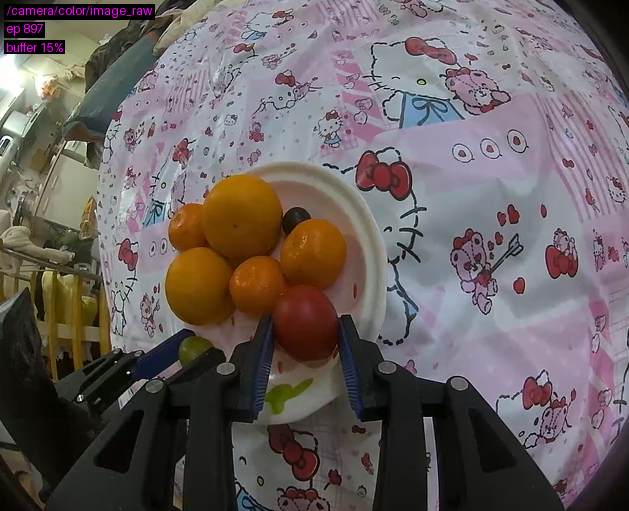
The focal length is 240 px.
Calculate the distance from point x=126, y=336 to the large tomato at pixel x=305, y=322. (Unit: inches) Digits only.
10.9

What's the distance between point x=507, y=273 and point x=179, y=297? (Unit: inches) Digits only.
8.6

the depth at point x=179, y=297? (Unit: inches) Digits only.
6.0

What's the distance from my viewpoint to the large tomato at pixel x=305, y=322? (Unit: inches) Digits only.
4.3

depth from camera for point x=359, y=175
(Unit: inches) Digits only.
6.4

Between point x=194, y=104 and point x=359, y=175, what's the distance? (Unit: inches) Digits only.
13.4

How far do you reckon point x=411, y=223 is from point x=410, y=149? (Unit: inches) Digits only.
2.2

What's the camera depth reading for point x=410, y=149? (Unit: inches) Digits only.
5.8

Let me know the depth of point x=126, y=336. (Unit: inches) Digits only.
9.2

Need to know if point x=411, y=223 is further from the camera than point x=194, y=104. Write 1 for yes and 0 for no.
0

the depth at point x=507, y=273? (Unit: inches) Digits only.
4.5

